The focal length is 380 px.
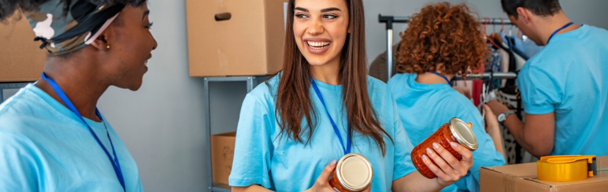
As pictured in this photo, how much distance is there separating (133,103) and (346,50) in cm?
131

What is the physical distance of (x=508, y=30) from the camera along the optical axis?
12.1ft

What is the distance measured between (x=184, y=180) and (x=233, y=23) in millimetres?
1002

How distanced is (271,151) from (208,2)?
123 cm

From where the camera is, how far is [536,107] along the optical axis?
1701 mm

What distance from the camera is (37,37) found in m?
0.65

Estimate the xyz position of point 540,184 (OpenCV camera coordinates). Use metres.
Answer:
(0.62, 0.23, 1.02)

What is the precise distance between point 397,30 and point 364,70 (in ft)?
7.76

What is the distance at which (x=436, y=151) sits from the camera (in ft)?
2.88

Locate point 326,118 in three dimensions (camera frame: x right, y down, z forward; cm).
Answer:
(6, 6, 105)

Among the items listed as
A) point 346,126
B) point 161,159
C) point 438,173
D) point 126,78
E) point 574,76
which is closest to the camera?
point 126,78

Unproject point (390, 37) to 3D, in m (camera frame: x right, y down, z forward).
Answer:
(0.46, -0.32, 2.06)

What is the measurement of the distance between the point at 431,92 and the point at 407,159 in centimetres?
51

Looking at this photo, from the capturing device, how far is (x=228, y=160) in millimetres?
2105

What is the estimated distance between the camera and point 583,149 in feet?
5.60

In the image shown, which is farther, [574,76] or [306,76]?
[574,76]

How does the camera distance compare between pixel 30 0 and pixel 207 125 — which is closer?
pixel 30 0

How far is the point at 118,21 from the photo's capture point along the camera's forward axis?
2.28 ft

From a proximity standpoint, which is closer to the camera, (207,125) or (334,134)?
(334,134)

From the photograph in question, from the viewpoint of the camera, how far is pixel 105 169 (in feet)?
2.12

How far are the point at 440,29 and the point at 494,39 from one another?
1459 millimetres

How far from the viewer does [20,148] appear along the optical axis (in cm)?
54

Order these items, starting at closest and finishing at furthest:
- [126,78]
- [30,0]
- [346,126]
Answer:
[30,0] → [126,78] → [346,126]
